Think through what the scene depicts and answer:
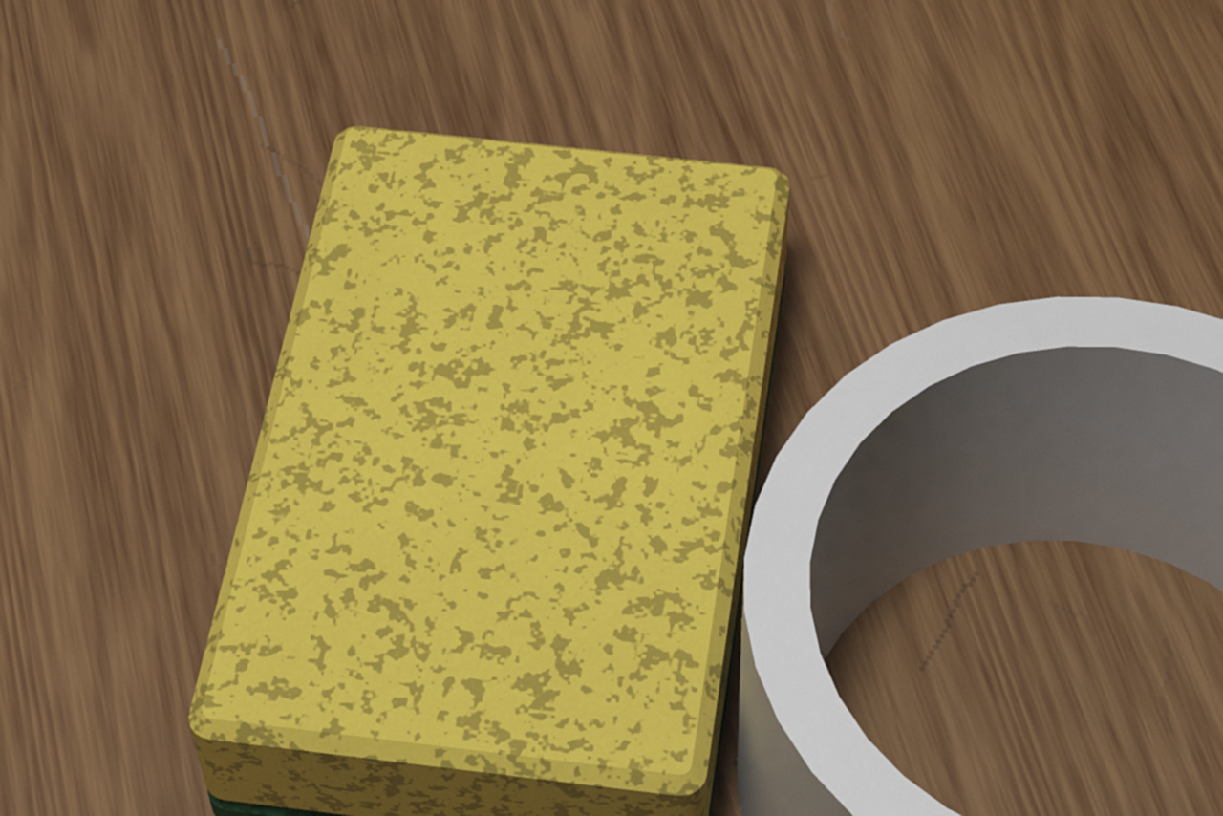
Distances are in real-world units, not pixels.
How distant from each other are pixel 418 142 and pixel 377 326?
3.4cm

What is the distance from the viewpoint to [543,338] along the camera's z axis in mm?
433

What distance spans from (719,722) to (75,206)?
14.2 centimetres

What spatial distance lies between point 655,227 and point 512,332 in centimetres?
2.8

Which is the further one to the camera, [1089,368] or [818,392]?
[818,392]

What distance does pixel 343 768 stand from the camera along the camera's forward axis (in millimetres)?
400

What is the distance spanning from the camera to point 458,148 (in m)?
0.45

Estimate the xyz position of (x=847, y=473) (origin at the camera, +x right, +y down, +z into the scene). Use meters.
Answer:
(0.031, 0.009, 0.397)

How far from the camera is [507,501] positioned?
417 mm

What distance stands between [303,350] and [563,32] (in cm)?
9.5

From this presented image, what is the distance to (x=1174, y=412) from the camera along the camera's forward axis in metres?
0.41

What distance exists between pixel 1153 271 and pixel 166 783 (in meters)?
0.17

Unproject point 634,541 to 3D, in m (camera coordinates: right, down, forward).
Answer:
(0.003, 0.018, 0.413)

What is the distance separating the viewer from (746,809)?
0.41 m

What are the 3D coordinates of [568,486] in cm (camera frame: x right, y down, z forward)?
(-0.6, 1.1, 41.8)

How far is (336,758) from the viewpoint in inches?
15.66

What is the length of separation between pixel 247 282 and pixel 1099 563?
138 millimetres

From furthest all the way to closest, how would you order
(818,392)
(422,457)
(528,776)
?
(818,392) > (422,457) > (528,776)

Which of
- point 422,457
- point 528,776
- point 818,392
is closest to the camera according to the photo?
point 528,776

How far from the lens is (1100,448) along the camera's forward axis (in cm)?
42.4

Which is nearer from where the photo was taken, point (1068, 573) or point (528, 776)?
point (528, 776)

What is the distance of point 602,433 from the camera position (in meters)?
0.42
